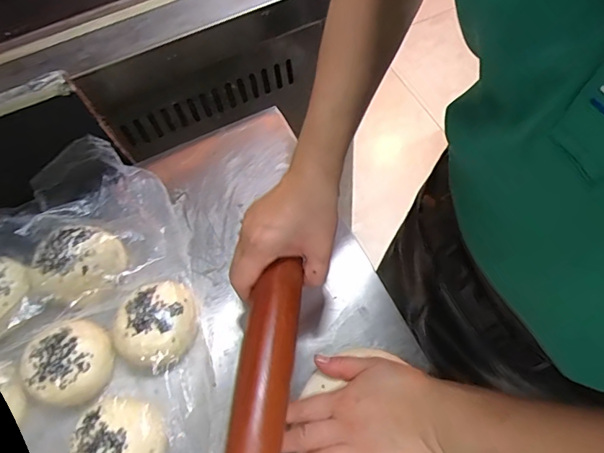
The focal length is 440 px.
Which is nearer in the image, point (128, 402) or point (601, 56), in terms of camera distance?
point (601, 56)

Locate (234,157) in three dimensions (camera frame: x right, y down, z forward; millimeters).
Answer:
(-85, -87, 549)

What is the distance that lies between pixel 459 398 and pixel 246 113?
532mm

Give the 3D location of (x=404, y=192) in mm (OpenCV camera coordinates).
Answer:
(368, -123, 1567)

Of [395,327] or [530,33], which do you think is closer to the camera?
[530,33]

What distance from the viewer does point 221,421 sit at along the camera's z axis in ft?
1.34

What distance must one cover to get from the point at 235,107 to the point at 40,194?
30.4cm

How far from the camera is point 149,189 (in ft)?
1.75

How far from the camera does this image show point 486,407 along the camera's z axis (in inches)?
12.62

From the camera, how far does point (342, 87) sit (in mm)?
371

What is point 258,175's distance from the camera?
1.748 feet

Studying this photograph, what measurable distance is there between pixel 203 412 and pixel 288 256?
0.563 ft

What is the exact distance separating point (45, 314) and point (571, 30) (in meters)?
0.47

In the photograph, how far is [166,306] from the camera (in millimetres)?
425

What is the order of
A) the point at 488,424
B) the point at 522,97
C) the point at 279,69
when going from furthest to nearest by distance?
1. the point at 279,69
2. the point at 488,424
3. the point at 522,97

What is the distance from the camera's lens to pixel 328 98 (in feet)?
1.23

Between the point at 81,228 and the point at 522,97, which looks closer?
the point at 522,97

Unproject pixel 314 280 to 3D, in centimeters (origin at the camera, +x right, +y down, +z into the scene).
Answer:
(1.1, 4.8, 38.1)

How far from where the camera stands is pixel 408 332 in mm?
434

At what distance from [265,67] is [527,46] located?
1.676 ft

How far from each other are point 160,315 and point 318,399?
16.9cm

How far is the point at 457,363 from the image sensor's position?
1.669 feet

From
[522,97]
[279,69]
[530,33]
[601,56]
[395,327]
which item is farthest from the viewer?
[279,69]
